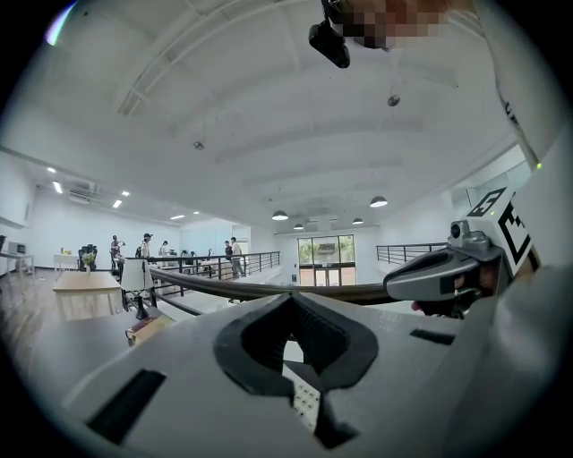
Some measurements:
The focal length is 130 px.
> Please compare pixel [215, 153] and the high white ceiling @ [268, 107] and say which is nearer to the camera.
The high white ceiling @ [268, 107] sits closer.
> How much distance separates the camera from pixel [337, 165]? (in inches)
I'd estimate 148.5 in.
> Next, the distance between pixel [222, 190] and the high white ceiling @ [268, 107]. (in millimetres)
Close to 2699 mm.
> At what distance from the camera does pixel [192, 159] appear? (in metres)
It's about 2.808 m away.
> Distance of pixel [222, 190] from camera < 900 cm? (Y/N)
Y
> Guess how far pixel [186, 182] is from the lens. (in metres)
It's roughly 2.735 m from the lens.
